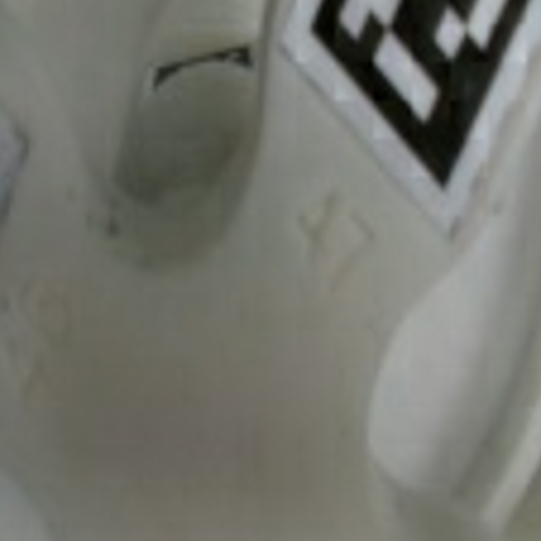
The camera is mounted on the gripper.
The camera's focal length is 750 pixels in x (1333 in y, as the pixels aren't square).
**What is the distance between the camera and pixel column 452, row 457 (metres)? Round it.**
Around 0.22 metres.

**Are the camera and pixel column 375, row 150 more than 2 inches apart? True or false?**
true

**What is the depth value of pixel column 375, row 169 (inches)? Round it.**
3 inches.

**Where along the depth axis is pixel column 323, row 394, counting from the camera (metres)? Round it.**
Its depth is about 0.09 metres.

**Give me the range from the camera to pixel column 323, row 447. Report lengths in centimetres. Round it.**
10 centimetres from the camera.

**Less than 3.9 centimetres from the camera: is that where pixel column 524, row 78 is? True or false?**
false

